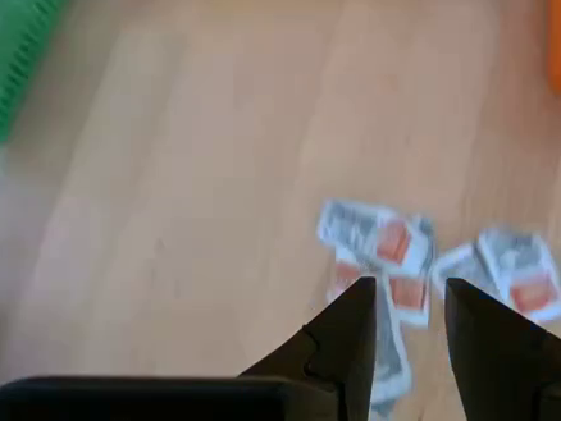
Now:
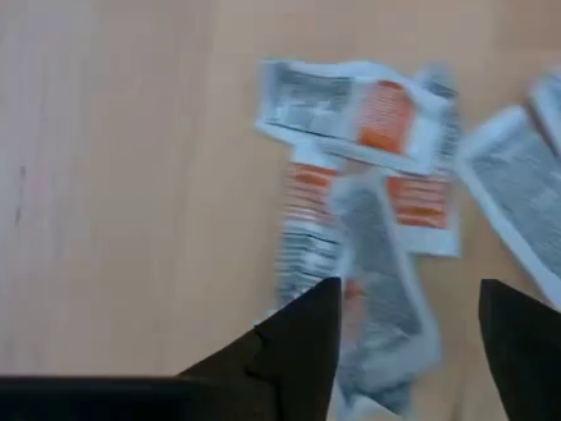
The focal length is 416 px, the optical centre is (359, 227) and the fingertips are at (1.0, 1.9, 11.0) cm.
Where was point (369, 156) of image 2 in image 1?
[381, 263]
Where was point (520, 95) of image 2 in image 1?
[471, 239]
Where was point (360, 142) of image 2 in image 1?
[377, 254]
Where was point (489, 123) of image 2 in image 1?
[452, 253]
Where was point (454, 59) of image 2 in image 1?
[435, 214]
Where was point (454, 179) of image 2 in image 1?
[429, 282]
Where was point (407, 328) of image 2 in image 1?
[394, 367]
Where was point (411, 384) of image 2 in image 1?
[396, 402]
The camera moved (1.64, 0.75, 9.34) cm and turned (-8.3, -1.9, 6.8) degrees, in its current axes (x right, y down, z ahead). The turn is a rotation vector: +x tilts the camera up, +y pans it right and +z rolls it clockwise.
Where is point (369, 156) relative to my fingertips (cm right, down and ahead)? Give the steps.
In image 1: (381, 263)
Lens distortion: small
Without the rotation = (381, 263) rotated by (8.3, 1.9, -6.8) degrees = (395, 199)
Disparity in y = 199 - 156 = 43 px
Pixels from centre = 199 - 227 = -28 px
Depth = (focal length * move down - pixels from centre * move ahead) / disparity = (416 * 0.75 - (-28) * 9.34) / 43 = (312 - (-261.52)) / 43 = 573.52 / 43 = 13.3 cm
Right of the camera = (x - centre x) * depth / focal length = (369 - 359) * 13.3 / 416 = 0.3 cm
Down from the camera = (y - centre y) * depth / focal length = (156 - 227) * 13.3 / 416 = -2.3 cm
From the fingertips = (right, down, depth) - fingertips = (0.3, -2.3, 13.3) - (1.0, 1.9, 11.0) = (-0.7, -4.2, 2.3) cm
Between the fingers? no
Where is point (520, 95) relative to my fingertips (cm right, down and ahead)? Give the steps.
In image 1: (471, 239)
Lens distortion: small
Without the rotation = (471, 239) rotated by (8.3, 1.9, -6.8) degrees = (484, 164)
Disparity in y = 164 - 95 = 69 px
Pixels from centre = 164 - 227 = -63 px
Depth = (focal length * move down - pixels from centre * move ahead) / disparity = (416 * 0.75 - (-63) * 9.34) / 69 = (312 - (-588.42)) / 69 = 900.42 / 69 = 13.0 cm
Right of the camera = (x - centre x) * depth / focal length = (520 - 359) * 13.0 / 416 = 5.0 cm
Down from the camera = (y - centre y) * depth / focal length = (95 - 227) * 13.0 / 416 = -4.1 cm
From the fingertips = (right, down, depth) - fingertips = (5.0, -4.1, 13.0) - (1.0, 1.9, 11.0) = (4.0, -6.0, 2.0) cm
Between the fingers? no
